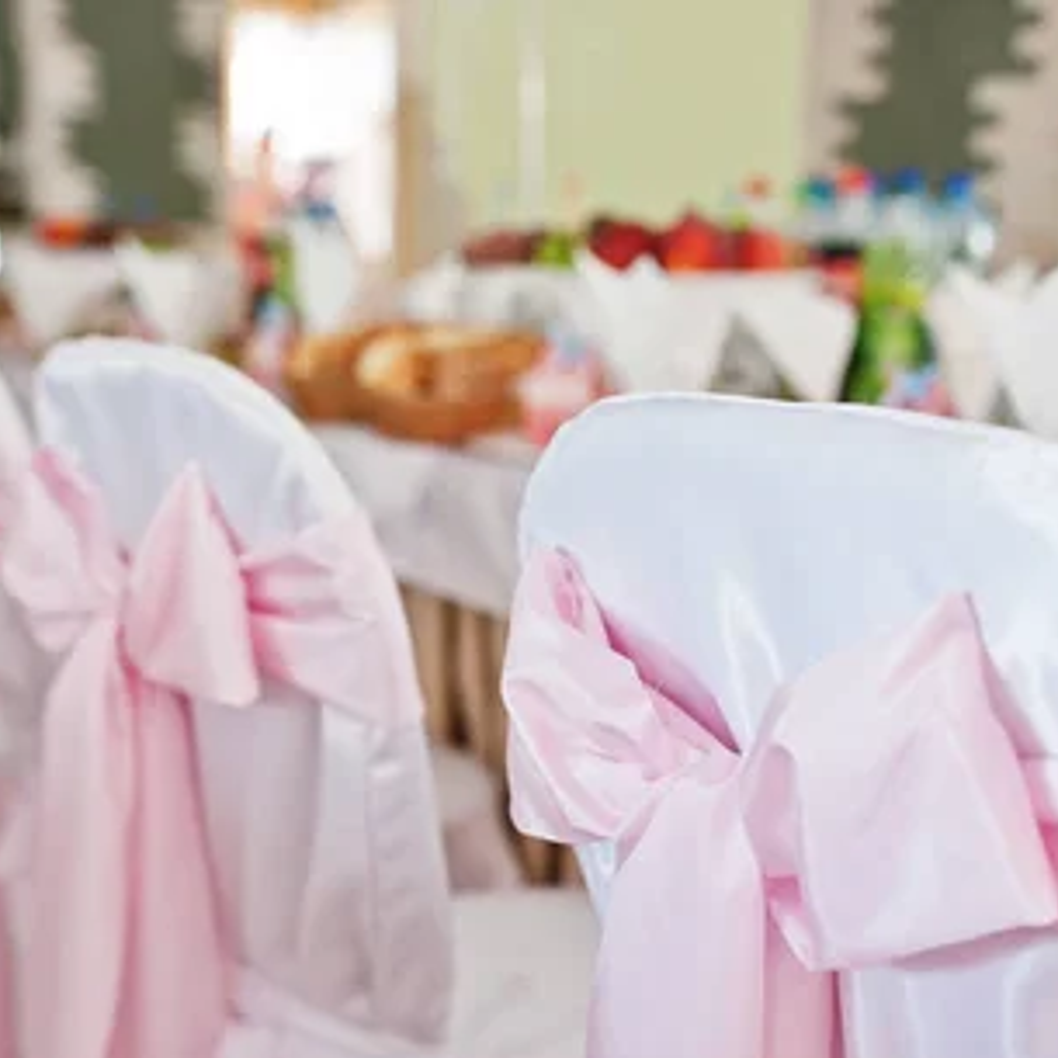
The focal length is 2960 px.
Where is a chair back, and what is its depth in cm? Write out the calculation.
Location: (282, 747)
Edge pixels: (157, 352), (421, 1038)
Size in the image = sqrt((421 - 157)^2 + (1038 - 352)^2) = 735 px
Real size ≈ 45.3 cm
Depth = focal length * real size / size in the image = 2960 * 45.3 / 735 = 182.4 cm
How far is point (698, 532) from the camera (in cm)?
147.8
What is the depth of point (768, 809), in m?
1.437
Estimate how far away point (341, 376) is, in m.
2.907
